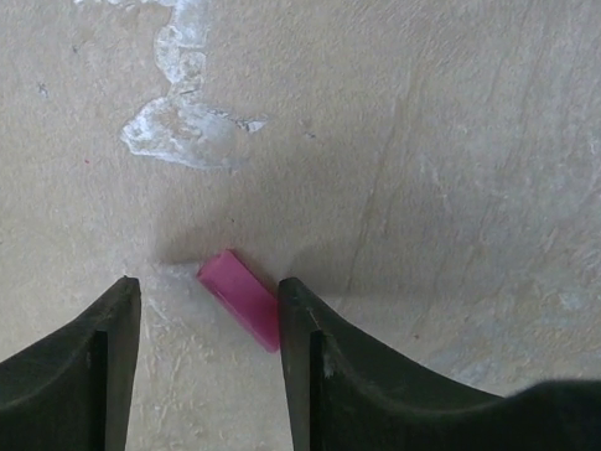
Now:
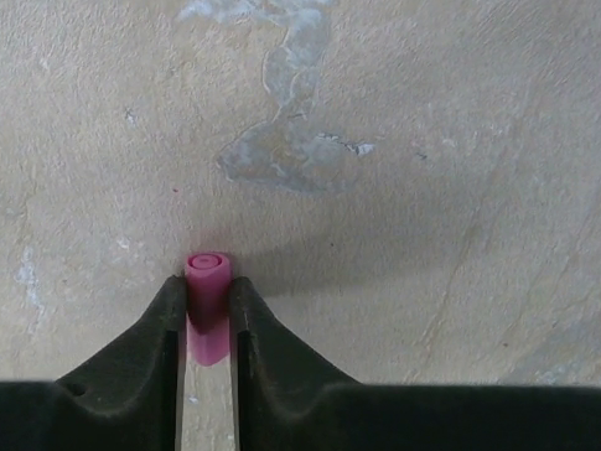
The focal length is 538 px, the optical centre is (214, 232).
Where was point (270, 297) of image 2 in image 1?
[180, 270]
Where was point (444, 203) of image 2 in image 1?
[337, 184]
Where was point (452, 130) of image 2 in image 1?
[338, 109]
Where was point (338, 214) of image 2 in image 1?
[235, 191]
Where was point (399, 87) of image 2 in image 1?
[281, 65]
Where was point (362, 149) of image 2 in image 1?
[252, 126]
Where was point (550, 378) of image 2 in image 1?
[468, 376]
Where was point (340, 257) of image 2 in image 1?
[241, 233]
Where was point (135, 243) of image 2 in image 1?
[56, 210]
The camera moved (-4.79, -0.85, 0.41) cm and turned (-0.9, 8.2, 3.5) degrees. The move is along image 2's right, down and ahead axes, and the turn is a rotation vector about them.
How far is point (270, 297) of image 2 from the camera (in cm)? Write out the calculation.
In image 1: (180, 270)
Lens distortion: small
Corrected for the turn = (180, 270) rotated by (0.9, -8.2, -3.5) degrees = (104, 267)
Disparity in x = 104 − 270 = -166 px
Pixels from centre = 104 − 214 = -110 px
Depth = (focal length × move right − pixels from centre × move ahead) / disparity = (538 × (-4.79) − (-110) × 0.41) / (-166) = (-2577.02 − (-45.1)) / (-166) = -2531.92 / (-166) = 15.3 cm
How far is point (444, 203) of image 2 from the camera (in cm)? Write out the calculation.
In image 1: (337, 184)
Lens distortion: small
Corrected for the turn = (337, 184) rotated by (0.9, -8.2, -3.5) degrees = (255, 172)
Disparity in x = 255 − 444 = -189 px
Pixels from centre = 255 − 214 = 41 px
Depth = (focal length × move right − pixels from centre × move ahead) / disparity = (538 × (-4.79) − 41 × 0.41) / (-189) = (-2577.02 − 16.81) / (-189) = -2593.83 / (-189) = 13.7 cm
